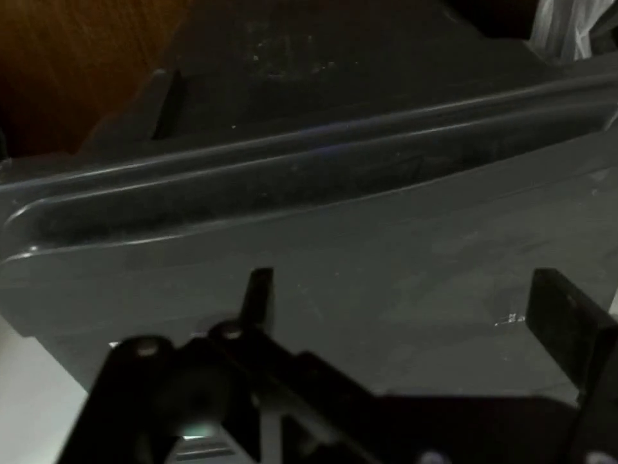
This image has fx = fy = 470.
lens-to-point (290, 405) distance - 0.09 meters
farthest of point (438, 336) and point (90, 278) - point (438, 336)
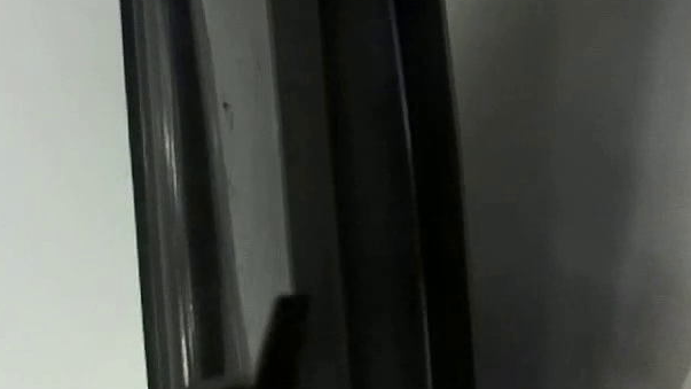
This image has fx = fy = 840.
lens-to-point (44, 288) distance - 0.74 meters
farthest of point (680, 0) and point (97, 253) - point (97, 253)
